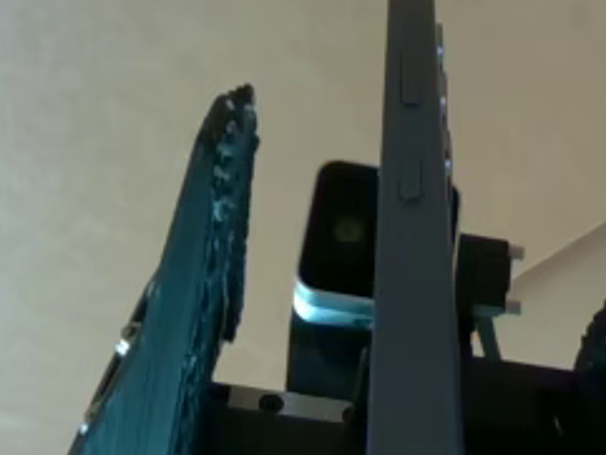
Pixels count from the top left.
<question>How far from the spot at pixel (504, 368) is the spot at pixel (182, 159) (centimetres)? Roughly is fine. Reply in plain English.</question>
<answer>Straight line: 38 cm.</answer>
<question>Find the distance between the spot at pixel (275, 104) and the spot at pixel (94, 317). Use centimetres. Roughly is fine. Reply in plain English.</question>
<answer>Around 22 cm.</answer>
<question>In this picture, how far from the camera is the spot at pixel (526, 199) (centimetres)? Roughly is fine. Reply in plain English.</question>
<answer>The depth is 74 cm.</answer>
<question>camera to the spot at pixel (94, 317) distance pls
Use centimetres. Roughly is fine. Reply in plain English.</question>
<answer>It's about 62 cm away.</answer>
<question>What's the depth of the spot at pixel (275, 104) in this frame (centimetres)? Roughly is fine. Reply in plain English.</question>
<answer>I'd say 53 cm.</answer>
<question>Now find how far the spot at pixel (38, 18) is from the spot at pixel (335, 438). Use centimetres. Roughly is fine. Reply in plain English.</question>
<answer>About 32 cm.</answer>
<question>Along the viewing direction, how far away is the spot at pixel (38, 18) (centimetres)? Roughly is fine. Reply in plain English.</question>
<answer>It's roughly 43 cm from the lens.</answer>
